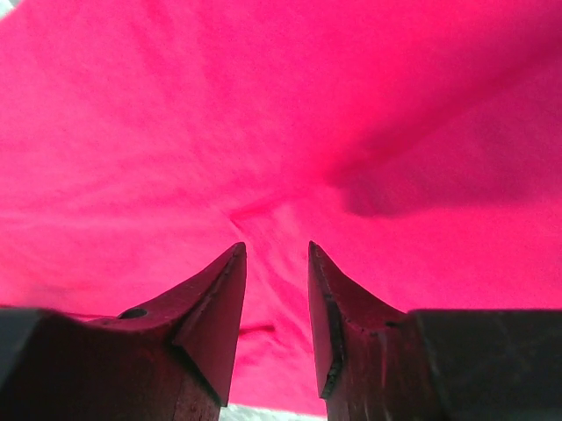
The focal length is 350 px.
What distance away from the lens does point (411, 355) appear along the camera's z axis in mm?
36

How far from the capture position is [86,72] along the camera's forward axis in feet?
0.603

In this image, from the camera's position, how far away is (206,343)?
0.278 ft

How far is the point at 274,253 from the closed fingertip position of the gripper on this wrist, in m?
0.057

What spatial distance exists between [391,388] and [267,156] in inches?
5.48

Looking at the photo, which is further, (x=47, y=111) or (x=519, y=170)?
(x=47, y=111)

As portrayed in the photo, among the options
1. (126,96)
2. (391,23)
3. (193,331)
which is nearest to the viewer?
(193,331)

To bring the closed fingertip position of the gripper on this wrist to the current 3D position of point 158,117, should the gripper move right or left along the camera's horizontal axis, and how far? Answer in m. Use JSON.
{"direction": "left", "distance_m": 0.063}

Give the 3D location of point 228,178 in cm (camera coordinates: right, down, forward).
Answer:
(-3.2, -1.6, 18.7)

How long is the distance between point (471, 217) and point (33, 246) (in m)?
0.346

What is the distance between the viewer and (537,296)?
0.159 meters

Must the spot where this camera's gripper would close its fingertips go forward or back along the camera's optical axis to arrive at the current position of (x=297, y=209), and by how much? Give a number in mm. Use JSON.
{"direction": "forward", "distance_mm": 34}

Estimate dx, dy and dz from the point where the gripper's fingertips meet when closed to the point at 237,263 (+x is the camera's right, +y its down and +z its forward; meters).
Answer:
(-0.014, 0.002, -0.020)

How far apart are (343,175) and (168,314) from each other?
11.0 cm

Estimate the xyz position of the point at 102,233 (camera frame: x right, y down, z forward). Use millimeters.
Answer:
(-140, 19, 258)

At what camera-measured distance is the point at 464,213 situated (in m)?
0.152

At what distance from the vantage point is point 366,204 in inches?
6.58

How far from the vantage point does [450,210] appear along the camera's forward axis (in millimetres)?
153

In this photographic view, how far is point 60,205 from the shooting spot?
0.258 m

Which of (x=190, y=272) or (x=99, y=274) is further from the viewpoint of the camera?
(x=99, y=274)

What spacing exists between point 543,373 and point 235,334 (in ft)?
0.367

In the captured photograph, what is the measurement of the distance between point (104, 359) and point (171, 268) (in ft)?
0.707

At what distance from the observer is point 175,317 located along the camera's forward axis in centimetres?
7.1

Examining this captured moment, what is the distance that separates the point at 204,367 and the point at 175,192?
14.2cm

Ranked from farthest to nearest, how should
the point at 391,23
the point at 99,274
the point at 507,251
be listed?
the point at 99,274, the point at 507,251, the point at 391,23

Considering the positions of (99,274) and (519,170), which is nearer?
(519,170)

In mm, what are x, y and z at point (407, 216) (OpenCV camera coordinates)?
(56, 4, 163)
